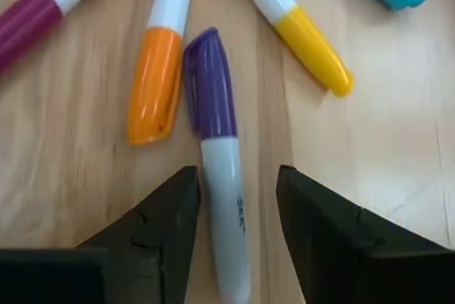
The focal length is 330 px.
what move, relative to the hand itself, reaches the pink-and-white marker at <35, 13>
Round it.
6 centimetres to the left, 5 centimetres up and 0 centimetres back

how far is the hand from the orange-and-white marker at <156, 87> at the finger tips
Round it.
4 centimetres

